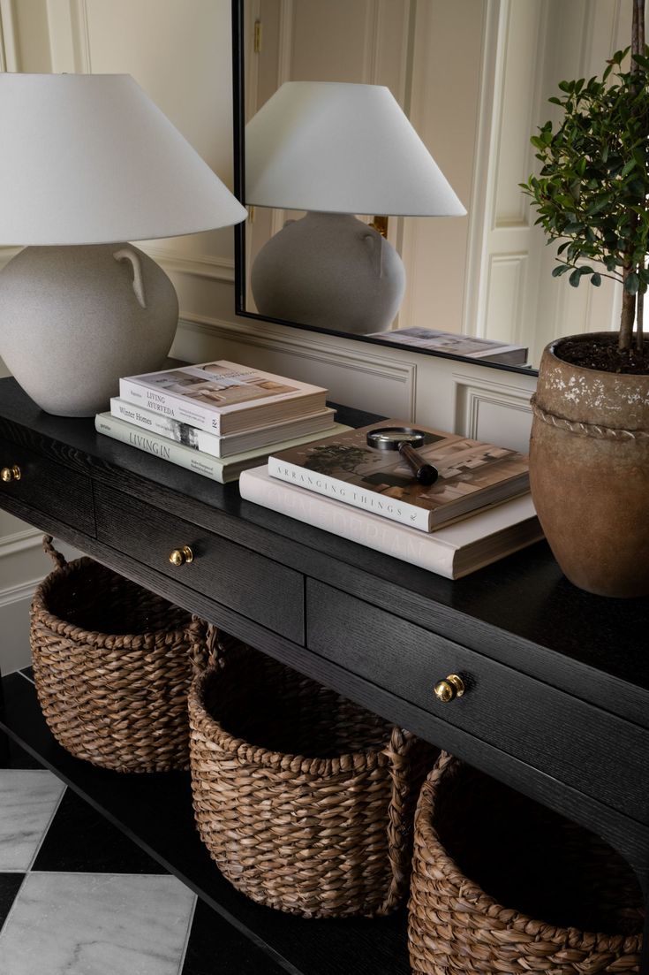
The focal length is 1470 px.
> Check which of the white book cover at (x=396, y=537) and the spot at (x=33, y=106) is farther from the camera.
spot at (x=33, y=106)
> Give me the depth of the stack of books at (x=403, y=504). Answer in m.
1.773
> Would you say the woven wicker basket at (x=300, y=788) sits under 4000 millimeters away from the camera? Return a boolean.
true
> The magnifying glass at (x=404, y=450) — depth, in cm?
192.4
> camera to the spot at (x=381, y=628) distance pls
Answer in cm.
177.4
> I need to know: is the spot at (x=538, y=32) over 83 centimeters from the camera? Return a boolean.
true
